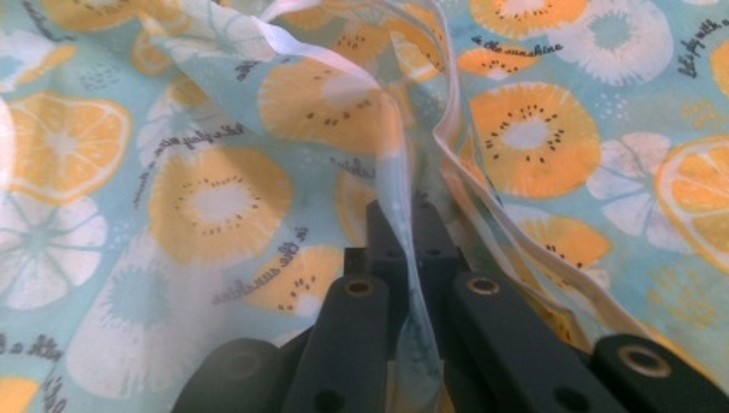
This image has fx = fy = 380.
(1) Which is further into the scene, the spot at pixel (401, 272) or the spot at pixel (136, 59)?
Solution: The spot at pixel (136, 59).
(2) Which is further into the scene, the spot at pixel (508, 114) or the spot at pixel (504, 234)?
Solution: The spot at pixel (508, 114).
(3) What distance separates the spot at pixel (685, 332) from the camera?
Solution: ~8.4 centimetres.
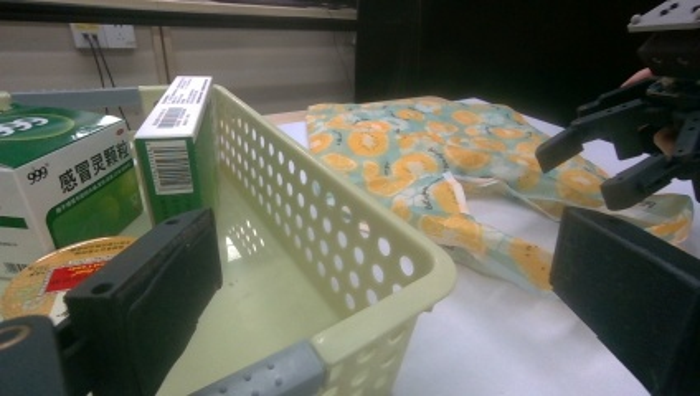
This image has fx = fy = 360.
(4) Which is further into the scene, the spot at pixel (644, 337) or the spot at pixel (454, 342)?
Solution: The spot at pixel (454, 342).
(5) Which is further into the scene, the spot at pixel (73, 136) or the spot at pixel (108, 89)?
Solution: The spot at pixel (108, 89).
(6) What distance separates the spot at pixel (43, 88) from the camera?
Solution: ~112.9 centimetres.
